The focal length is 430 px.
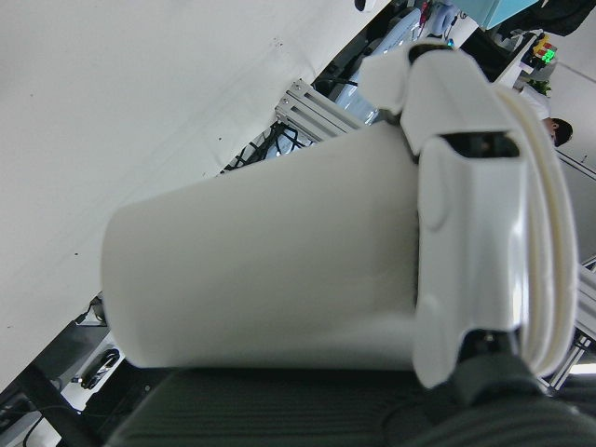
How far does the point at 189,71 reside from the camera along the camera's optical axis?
1.592 ft

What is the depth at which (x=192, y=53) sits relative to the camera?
472 millimetres

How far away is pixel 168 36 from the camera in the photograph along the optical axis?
1.420 feet

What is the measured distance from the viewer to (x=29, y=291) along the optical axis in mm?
501

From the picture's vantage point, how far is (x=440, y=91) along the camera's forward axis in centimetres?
9.4

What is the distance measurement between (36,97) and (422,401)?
397 mm

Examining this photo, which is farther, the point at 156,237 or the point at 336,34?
the point at 336,34

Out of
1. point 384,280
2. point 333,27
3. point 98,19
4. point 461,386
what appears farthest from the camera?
point 333,27

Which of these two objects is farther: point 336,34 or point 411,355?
point 336,34

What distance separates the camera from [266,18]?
53.0 cm

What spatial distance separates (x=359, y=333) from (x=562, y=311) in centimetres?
4.6

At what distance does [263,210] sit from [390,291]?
0.04m

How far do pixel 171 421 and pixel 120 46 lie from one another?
1.274 ft

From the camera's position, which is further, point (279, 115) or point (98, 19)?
point (279, 115)

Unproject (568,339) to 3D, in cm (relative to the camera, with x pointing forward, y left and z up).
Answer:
(8.8, -5.5, -2.3)

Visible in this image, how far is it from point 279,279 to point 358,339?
26 mm

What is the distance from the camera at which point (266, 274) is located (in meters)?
0.11

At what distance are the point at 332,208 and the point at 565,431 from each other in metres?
0.07

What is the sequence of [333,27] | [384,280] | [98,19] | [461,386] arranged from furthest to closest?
[333,27] > [98,19] > [384,280] > [461,386]

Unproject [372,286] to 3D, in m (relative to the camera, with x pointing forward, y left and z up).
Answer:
(0.108, -0.018, -0.015)

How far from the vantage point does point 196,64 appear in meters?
0.49

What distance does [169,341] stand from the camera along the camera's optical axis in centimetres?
12.1

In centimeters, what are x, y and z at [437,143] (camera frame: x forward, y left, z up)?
(8.7, -2.8, 1.7)
